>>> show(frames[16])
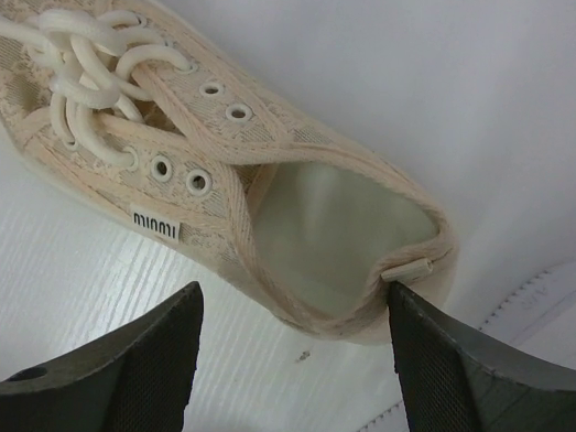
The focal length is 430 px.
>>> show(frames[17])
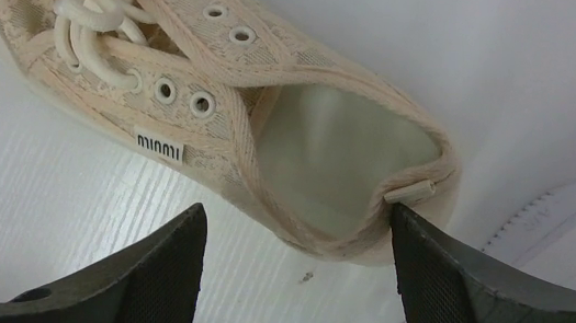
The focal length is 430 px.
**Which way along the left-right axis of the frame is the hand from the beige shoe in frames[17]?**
right

